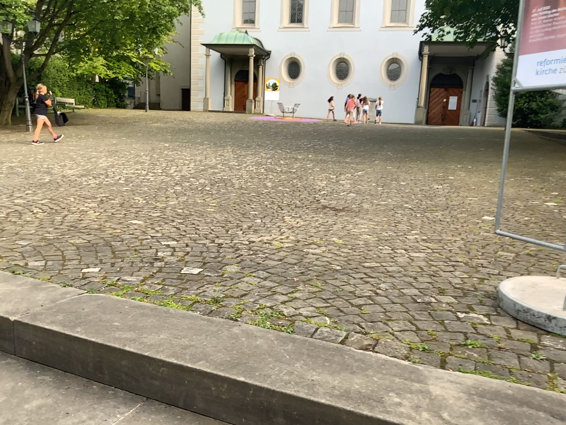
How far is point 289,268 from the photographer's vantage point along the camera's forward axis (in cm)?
251

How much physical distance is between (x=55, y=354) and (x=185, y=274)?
0.77 metres

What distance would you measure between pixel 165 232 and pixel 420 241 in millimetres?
1782

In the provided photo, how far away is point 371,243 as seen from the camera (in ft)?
10.5

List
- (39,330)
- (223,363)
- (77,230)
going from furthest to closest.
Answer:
(77,230)
(39,330)
(223,363)

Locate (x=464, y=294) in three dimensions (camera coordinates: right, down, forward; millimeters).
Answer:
(854, 375, 2160)

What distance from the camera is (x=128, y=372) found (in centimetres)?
151

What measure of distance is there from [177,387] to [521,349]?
1154mm

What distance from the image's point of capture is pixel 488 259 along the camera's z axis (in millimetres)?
2883

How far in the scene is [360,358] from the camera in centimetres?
147

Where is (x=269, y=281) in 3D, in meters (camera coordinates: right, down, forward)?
(-0.04, 0.33, 2.26)

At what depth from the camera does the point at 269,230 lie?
352 centimetres

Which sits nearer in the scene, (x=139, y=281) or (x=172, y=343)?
(x=172, y=343)

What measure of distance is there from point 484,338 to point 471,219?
277 centimetres

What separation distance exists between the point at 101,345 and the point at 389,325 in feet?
3.36

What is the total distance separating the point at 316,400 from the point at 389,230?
2.54 metres

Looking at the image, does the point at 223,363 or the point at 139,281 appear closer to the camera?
the point at 223,363

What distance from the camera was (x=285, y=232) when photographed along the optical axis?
3.46 metres

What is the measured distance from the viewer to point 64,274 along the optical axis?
7.51ft

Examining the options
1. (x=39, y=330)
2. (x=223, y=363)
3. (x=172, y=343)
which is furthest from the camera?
(x=39, y=330)

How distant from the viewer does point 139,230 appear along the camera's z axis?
3.32 metres

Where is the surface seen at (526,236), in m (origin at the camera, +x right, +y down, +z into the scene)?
(1.91, 0.19, 3.62)

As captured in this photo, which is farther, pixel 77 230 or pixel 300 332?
pixel 77 230
